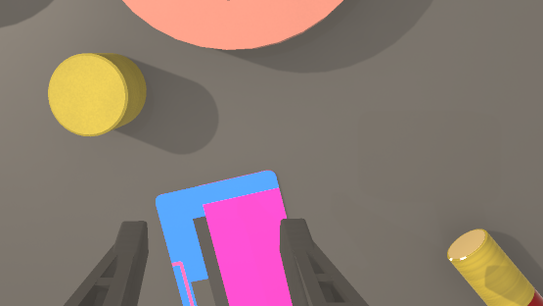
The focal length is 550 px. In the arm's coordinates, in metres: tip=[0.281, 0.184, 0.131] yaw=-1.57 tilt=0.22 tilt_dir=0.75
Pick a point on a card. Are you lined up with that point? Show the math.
Card: pixel (230, 259)
Spot straight below the gripper: (250, 153)
Error right in the image ≈ -0.009 m
Error up in the image ≈ -0.046 m
Image right, in the arm's axes = (cos(yaw), sin(yaw)) = (cos(-1.57), sin(-1.57)) = (0.001, -1.000)
Image up, in the arm's axes = (-sin(yaw), cos(yaw)) = (1.000, 0.001)
Move = error right × image right + error up × image up = -0.009 × (0.001, -1.000) + (-0.046) × (1.000, 0.001) = (-0.046, 0.009) m
New position = tip + move = (0.281, 0.184) + (-0.046, 0.009) = (0.235, 0.193) m
Length of the move = √((-0.046)² + 0.009²) = 0.047 m
Lined up (within 0.02 m)? 0.047 ≥ 0.02, so no
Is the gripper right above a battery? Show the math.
Battery: pixel (506, 289)
Spot straight below the gripper: (250, 153)
Error right in the image ≈ 0.098 m
Error up in the image ≈ -0.047 m
Image right, in the arm's axes = (cos(yaw), sin(yaw)) = (cos(-1.57), sin(-1.57)) = (0.001, -1.000)
Image up, in the arm's axes = (-sin(yaw), cos(yaw)) = (1.000, 0.001)
Move = error right × image right + error up × image up = 0.098 × (0.001, -1.000) + (-0.047) × (1.000, 0.001) = (-0.047, -0.098) m
New position = tip + move = (0.281, 0.184) + (-0.047, -0.098) = (0.234, 0.086) m
Length of the move = √((-0.047)² + (-0.098)²) = 0.109 m
Lined up (within 0.02 m)? 0.109 ≥ 0.02, so no
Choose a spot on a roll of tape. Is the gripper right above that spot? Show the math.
Roll of tape: pixel (232, 20)
Spot straight below the gripper: (250, 153)
Error right in the image ≈ -0.004 m
Error up in the image ≈ 0.054 m
Image right, in the arm's axes = (cos(yaw), sin(yaw)) = (cos(-1.57), sin(-1.57)) = (0.001, -1.000)
Image up, in the arm's axes = (-sin(yaw), cos(yaw)) = (1.000, 0.001)
Move = error right × image right + error up × image up = -0.004 × (0.001, -1.000) + 0.054 × (1.000, 0.001) = (0.054, 0.004) m
New position = tip + move = (0.281, 0.184) + (0.054, 0.004) = (0.335, 0.188) m
Length of the move = √(0.054² + 0.004²) = 0.054 m
Lined up (within 0.02 m)? 0.054 ≥ 0.02, so no
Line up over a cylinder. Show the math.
Cylinder: pixel (96, 92)
Spot straight below the gripper: (250, 153)
Error right in the image ≈ -0.056 m
Error up in the image ≈ 0.028 m
Image right, in the arm's axes = (cos(yaw), sin(yaw)) = (cos(-1.57), sin(-1.57)) = (0.001, -1.000)
Image up, in the arm's axes = (-sin(yaw), cos(yaw)) = (1.000, 0.001)
Move = error right × image right + error up × image up = -0.056 × (0.001, -1.000) + 0.028 × (1.000, 0.001) = (0.028, 0.056) m
New position = tip + move = (0.281, 0.184) + (0.028, 0.056) = (0.309, 0.240) m
Length of the move = √(0.028² + 0.056²) = 0.063 m
Lined up before the move (within 0.02 m)? 0.063 ≥ 0.02, so no
